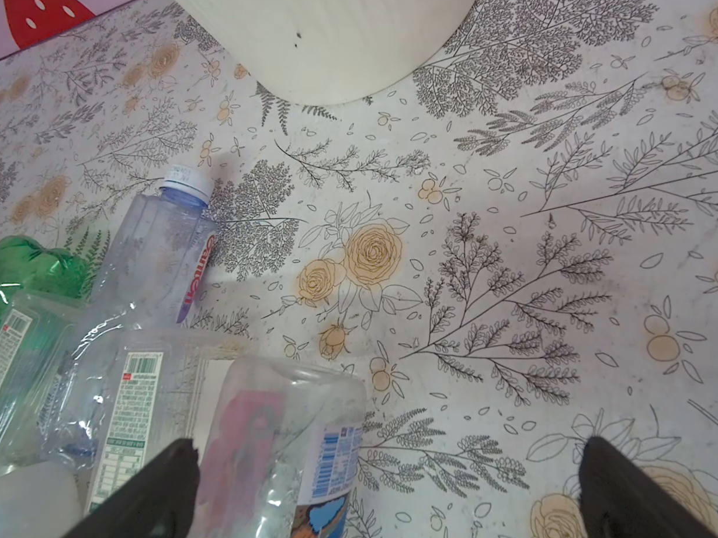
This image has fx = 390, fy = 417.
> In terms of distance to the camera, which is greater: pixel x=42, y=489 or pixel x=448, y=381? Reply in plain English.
From the camera's viewpoint, the farther of pixel x=42, y=489 and pixel x=448, y=381 is pixel x=42, y=489.
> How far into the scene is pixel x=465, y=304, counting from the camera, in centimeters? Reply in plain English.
Pixel x=465, y=304 sits 21.5 cm from the camera.
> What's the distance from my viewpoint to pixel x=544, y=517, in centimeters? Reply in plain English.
From the lens, pixel x=544, y=517 is about 17.7 cm away.
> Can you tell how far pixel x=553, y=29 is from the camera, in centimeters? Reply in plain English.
The distance from the camera to pixel x=553, y=29 is 23.6 cm.
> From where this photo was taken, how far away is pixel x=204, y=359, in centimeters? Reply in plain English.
Relative to the camera, pixel x=204, y=359 sits at a depth of 22.6 cm.
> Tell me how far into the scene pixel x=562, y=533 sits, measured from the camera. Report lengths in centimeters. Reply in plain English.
The depth of pixel x=562, y=533 is 17.3 cm.
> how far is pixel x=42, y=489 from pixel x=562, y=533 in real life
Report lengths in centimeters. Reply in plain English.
A straight line from pixel x=562, y=533 to pixel x=42, y=489 would be 28.3 cm long.
